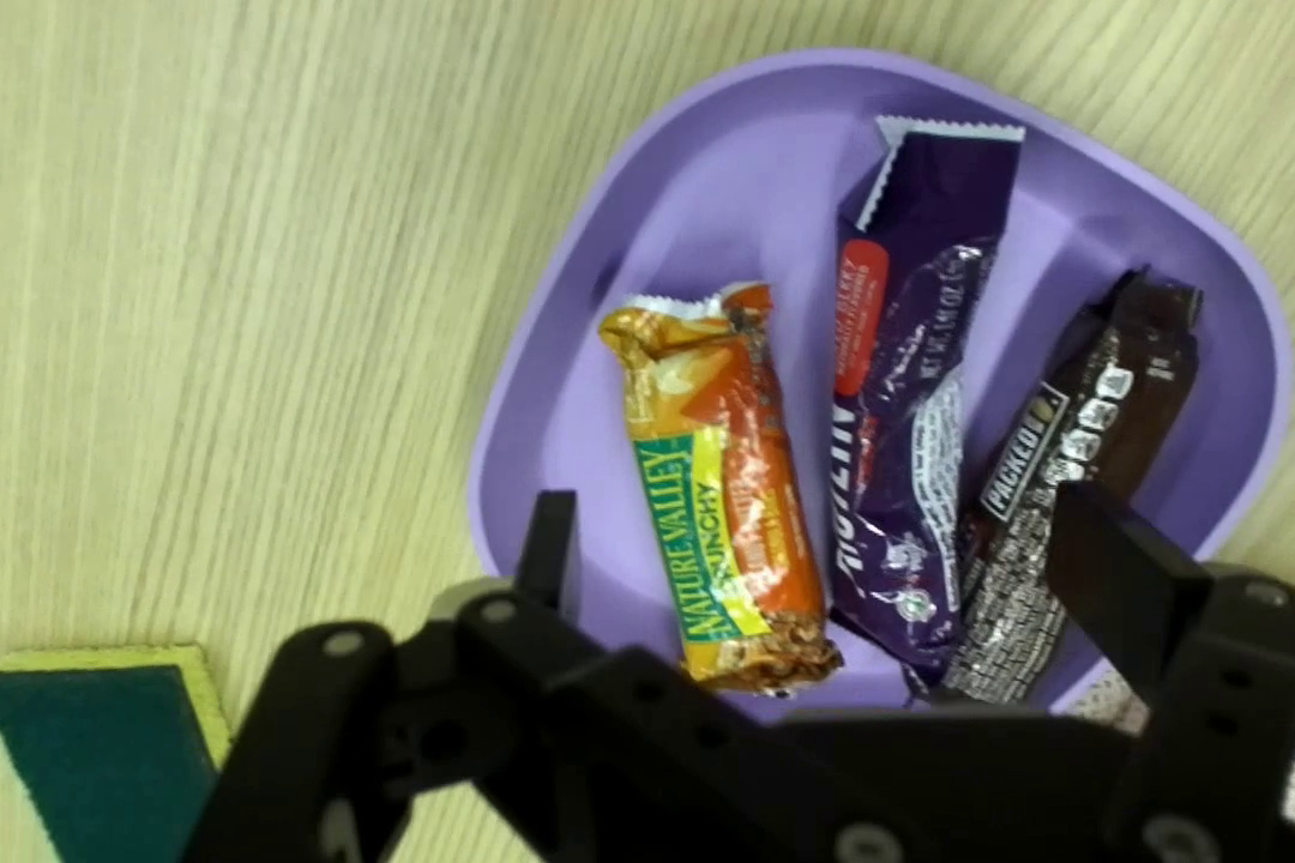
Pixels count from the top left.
### depth of the dark brown bar at column 1121, row 396
20.9cm

### Determine whether the green sponge at column 102, row 755 or the purple-wrapped bar at column 913, row 396 is closer to the camera.
the purple-wrapped bar

### How wide does the orange Nature Valley bar at column 732, row 517 measure?
3.9cm

